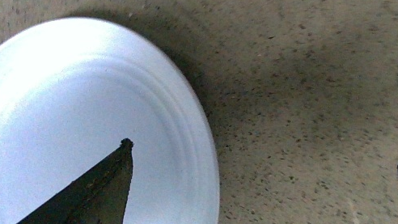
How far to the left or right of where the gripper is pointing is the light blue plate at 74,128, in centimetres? 12.1 cm left
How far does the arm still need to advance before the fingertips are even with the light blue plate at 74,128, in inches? 4.1 in
